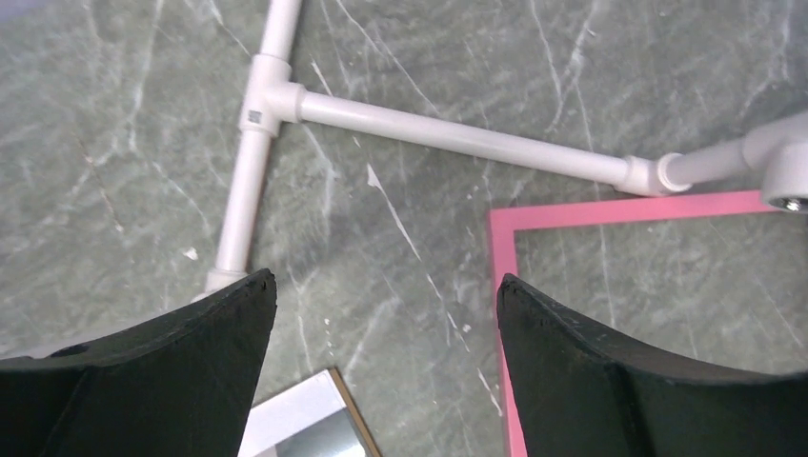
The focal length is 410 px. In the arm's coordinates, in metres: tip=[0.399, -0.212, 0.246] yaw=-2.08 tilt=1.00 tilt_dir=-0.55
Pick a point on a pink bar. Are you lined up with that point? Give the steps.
Pink bar: at (637, 209)
Where the gripper would land if it went straight down: (378, 278)
Error right in the image ≈ 0.233 m
Error up in the image ≈ 0.065 m
Image right, in the arm's axes = (cos(yaw), sin(yaw)) = (cos(-2.08), sin(-2.08)) = (-0.487, -0.873)
Image up, in the arm's axes = (-sin(yaw), cos(yaw)) = (0.873, -0.487)
Move = error right × image right + error up × image up = 0.233 × (-0.487, -0.873) + 0.065 × (0.873, -0.487) = (-0.057, -0.235) m
New position = tip + move = (0.399, -0.212) + (-0.057, -0.235) = (0.342, -0.447) m
Length of the move = √((-0.057)² + (-0.235)²) = 0.242 m
Lined up (within 0.02 m)? 0.242 ≥ 0.02, so no
